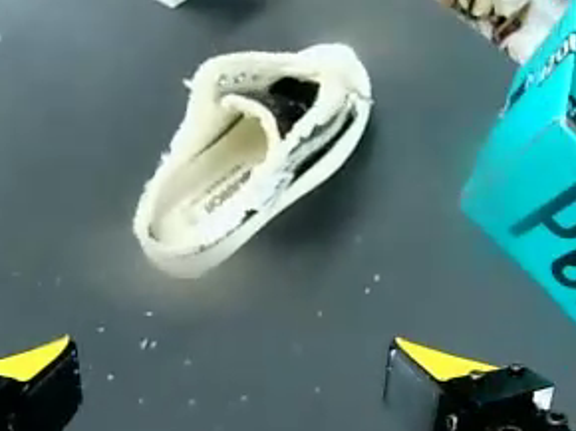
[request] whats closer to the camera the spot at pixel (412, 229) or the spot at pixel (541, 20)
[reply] The spot at pixel (412, 229).
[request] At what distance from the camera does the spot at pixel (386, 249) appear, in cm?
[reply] 36.2 cm.
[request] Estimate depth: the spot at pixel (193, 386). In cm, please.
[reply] 28.8 cm.
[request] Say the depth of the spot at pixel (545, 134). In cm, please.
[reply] 27.3 cm.
